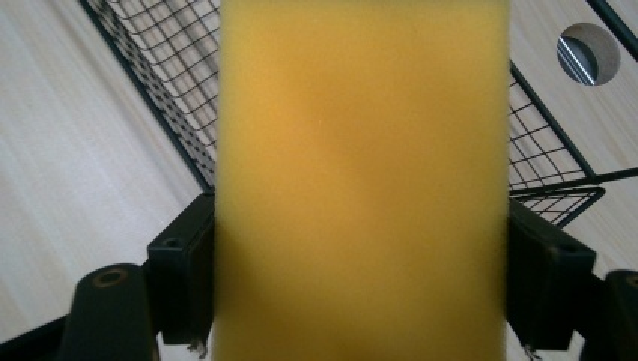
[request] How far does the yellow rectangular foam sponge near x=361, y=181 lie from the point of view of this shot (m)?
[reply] 0.069m
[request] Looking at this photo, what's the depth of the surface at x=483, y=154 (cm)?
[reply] 7.0cm
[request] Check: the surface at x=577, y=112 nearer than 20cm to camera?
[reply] no
